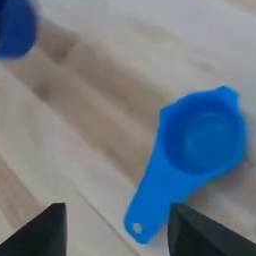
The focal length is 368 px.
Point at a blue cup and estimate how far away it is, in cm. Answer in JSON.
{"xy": [193, 155], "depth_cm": 30.6}
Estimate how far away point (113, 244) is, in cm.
34.3
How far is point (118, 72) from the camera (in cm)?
36.8
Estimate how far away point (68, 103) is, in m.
0.401
